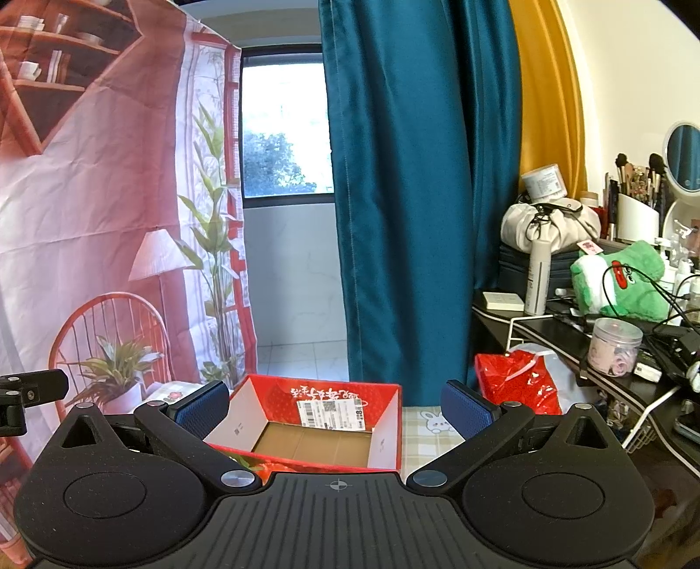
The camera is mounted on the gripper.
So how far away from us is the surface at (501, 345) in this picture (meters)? 0.587 m
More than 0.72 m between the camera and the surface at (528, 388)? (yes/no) No
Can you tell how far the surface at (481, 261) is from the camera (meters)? 0.742 m
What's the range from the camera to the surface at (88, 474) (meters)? 0.046 m
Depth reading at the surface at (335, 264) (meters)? 2.284 m
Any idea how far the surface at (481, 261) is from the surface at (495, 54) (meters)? 0.560 m
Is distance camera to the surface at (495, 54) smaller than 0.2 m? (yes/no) No
